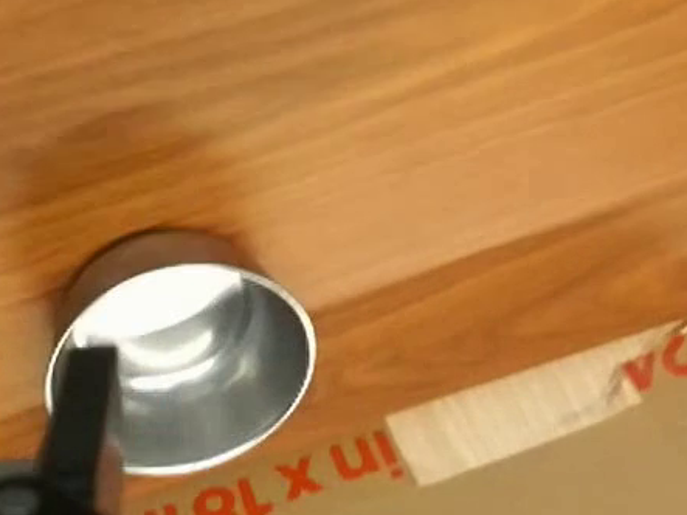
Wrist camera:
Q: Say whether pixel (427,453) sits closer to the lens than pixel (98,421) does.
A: No.
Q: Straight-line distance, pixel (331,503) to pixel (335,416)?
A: 4.7 centimetres.
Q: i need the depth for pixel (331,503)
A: 60.5 centimetres.
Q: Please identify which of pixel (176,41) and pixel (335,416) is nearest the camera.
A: Pixel (176,41).
